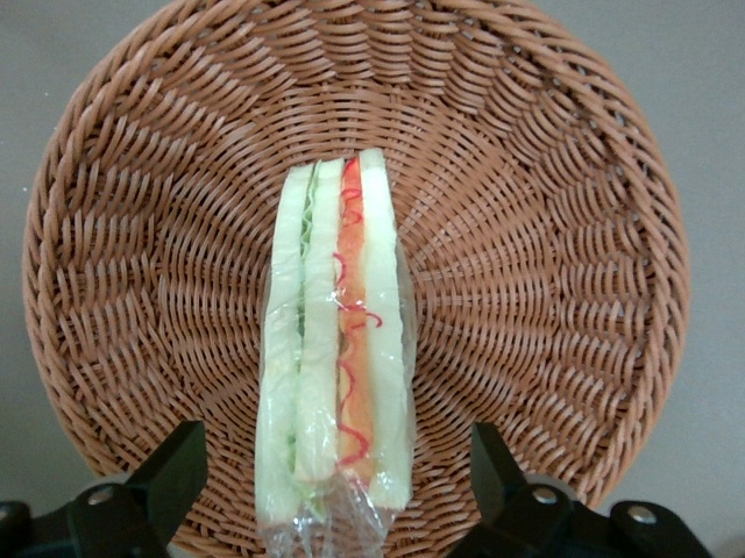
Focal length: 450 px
the basket at (560, 234) L/R:
right
axial distance tip to the basket at (560, 234) (inches):
3.1
